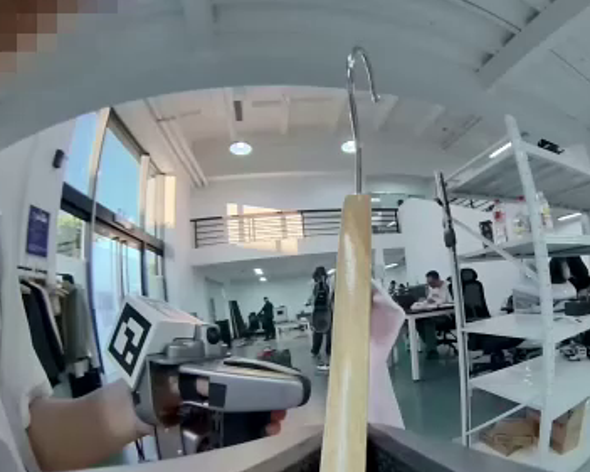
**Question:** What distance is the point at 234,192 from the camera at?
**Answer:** Roughly 704.1 cm from the viewpoint.

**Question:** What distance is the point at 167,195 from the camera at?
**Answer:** Roughly 619.0 cm from the viewpoint.

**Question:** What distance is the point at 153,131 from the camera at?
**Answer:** Roughly 494.0 cm from the viewpoint.

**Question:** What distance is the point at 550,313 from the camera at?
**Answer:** Roughly 65.3 cm from the viewpoint.

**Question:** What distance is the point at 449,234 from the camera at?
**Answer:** Roughly 129.0 cm from the viewpoint.

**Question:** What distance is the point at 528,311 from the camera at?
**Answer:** Roughly 112.4 cm from the viewpoint.

